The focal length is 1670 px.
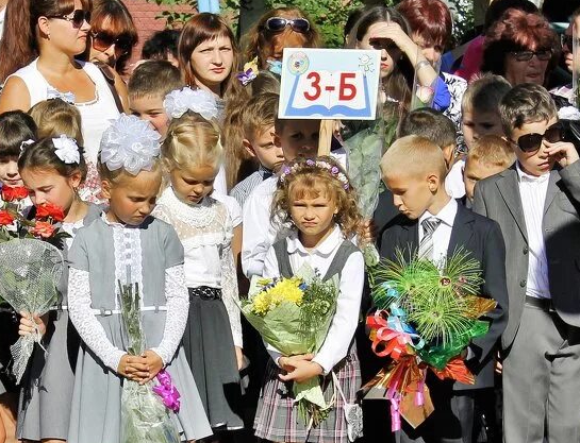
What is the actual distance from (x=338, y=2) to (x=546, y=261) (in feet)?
50.6

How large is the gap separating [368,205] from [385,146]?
42cm

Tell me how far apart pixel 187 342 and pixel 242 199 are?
74cm

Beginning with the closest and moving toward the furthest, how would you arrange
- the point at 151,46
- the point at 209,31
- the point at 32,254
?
the point at 32,254 → the point at 209,31 → the point at 151,46

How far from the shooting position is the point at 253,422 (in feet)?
22.2

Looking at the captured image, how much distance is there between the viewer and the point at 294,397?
248 inches

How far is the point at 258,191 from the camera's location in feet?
21.8

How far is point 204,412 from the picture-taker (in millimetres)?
6375

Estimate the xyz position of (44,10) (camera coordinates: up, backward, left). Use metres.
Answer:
(0.97, -7.64, 1.13)

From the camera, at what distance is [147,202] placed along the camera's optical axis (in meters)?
6.20

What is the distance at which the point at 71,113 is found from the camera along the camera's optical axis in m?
7.11

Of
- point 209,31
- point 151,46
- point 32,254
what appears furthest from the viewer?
point 151,46

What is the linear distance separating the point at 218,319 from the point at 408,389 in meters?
0.80

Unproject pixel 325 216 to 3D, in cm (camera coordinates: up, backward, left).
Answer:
(2, -628, -13)

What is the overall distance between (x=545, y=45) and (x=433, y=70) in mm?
664

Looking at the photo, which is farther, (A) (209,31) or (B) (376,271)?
(A) (209,31)

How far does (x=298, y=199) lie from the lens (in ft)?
20.5

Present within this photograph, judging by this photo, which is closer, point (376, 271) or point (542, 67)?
point (376, 271)

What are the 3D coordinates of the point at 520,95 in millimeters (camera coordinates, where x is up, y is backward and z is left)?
(498, -6598, -907)

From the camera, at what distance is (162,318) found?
6275 millimetres

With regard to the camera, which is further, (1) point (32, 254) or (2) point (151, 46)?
(2) point (151, 46)

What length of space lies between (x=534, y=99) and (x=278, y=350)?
4.65 ft

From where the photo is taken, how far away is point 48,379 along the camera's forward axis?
6349 mm
